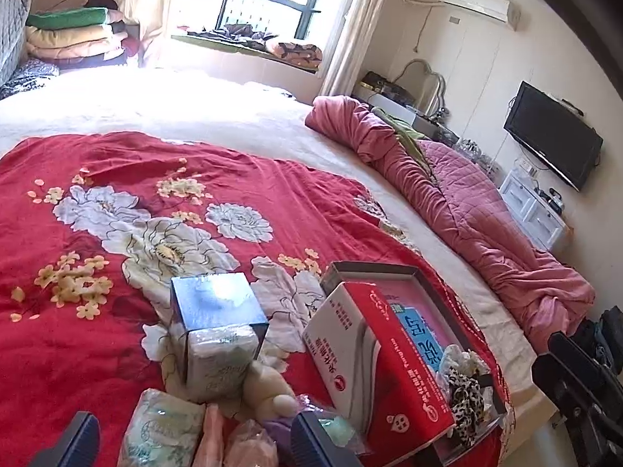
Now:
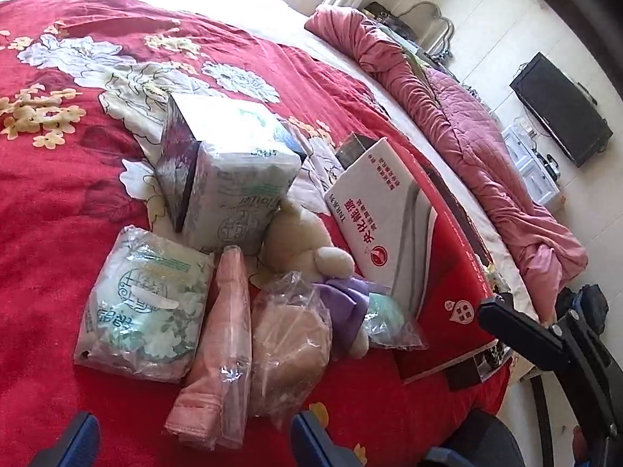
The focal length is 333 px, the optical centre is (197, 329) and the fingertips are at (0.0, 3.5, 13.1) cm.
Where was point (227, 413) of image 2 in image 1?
out of view
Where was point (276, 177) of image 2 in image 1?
[240, 354]
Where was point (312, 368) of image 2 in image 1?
out of view
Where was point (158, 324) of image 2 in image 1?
[166, 455]
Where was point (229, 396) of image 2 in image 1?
out of view
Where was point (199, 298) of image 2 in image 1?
[192, 438]
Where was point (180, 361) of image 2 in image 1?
out of view
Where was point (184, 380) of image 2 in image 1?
out of view
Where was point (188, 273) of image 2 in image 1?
[186, 421]
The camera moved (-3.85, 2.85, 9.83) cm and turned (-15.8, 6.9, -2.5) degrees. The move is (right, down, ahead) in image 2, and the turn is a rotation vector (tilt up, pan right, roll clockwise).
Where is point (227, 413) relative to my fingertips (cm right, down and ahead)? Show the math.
Same point in image 1: out of view, so can't triangulate
Depth ≈ 12.5 cm
Right of the camera = (x - centre x) · depth / focal length = (227 - 197) · 12.5 / 333 = 1.1 cm
Down from the camera = (y - centre y) · depth / focal length = (413 - 329) · 12.5 / 333 = 3.2 cm
From the fingertips = (right, down, depth) - fingertips = (1.1, 3.2, 12.5) - (0.0, 3.5, 13.1) = (1.1, -0.3, -0.6) cm
Between the fingers? yes
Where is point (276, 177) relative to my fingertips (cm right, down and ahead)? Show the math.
Same point in image 1: (240, 354)
Lens distortion: too large to triangulate
Depth ≈ 15.8 cm
Right of the camera ≈ 4.1 cm
Down from the camera ≈ -8.0 cm
From the fingertips = (right, down, depth) - fingertips = (4.1, -8.0, 15.8) - (0.0, 3.5, 13.1) = (4.1, -11.5, 2.7) cm
Between the fingers? no
